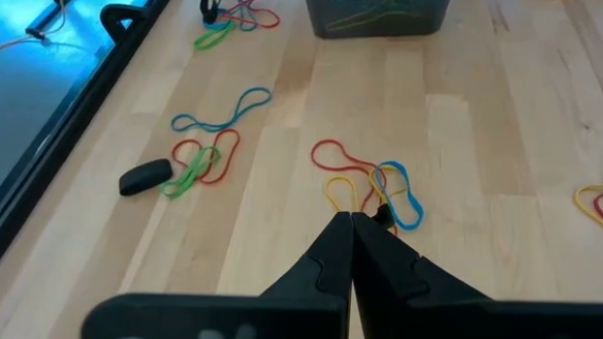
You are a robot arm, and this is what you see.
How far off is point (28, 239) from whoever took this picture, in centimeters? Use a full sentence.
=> From where the picture was taken, point (28, 239) is about 35.4 cm away.
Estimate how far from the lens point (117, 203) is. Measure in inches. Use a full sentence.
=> From where the picture was taken, point (117, 203) is about 14.4 in away.
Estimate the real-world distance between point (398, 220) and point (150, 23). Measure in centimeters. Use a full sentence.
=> As the crow flies, point (398, 220) to point (150, 23) is 50.9 cm.
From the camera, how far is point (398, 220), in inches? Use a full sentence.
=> In this image, the depth of point (398, 220) is roughly 12.1 in.
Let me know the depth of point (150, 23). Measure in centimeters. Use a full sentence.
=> From the viewpoint of this photo, point (150, 23) is 55.4 cm away.
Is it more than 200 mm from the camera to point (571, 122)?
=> yep
